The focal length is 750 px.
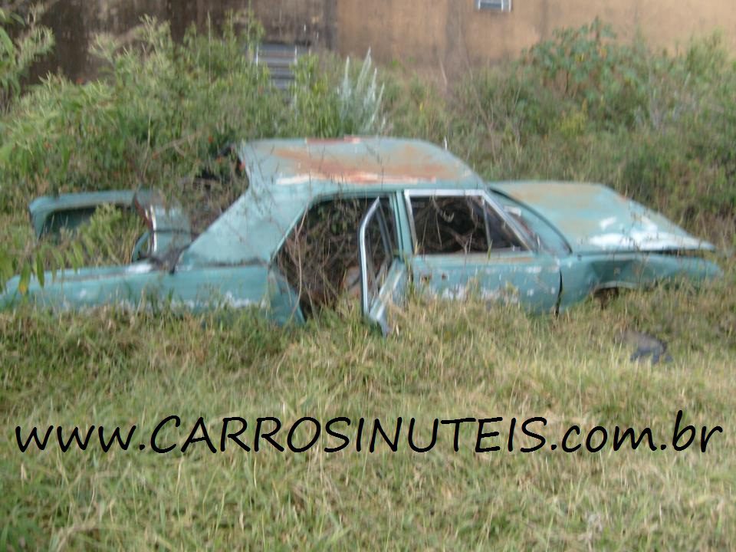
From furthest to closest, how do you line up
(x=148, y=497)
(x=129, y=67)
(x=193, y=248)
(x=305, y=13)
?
1. (x=305, y=13)
2. (x=129, y=67)
3. (x=193, y=248)
4. (x=148, y=497)

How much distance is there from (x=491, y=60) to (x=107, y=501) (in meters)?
8.18

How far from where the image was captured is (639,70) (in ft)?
29.2

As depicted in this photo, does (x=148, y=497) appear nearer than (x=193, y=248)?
Yes

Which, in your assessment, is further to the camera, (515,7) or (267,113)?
(515,7)

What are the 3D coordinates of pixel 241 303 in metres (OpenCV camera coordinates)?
(-0.65, 0.14, 3.86)

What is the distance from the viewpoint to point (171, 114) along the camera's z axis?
5.62 meters

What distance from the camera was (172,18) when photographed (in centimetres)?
809

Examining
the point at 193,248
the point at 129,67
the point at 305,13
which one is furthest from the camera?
the point at 305,13

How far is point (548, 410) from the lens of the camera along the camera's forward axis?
3.36 meters

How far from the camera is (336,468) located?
9.66 feet

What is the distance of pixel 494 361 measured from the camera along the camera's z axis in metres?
3.71

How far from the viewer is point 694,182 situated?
20.9ft

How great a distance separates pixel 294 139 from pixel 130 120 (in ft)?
4.25

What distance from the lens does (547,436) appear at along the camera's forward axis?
10.5 feet

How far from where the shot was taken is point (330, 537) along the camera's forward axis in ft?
8.55

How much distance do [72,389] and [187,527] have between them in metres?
1.16

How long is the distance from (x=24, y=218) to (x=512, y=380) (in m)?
3.63

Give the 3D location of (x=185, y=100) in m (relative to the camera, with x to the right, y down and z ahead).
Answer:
(-1.47, -1.41, 6.02)

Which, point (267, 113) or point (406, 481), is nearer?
point (406, 481)

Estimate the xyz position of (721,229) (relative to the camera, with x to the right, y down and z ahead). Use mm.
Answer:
(2846, -374, 6043)

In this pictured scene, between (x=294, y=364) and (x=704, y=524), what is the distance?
6.29ft

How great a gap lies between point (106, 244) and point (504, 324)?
7.40 ft
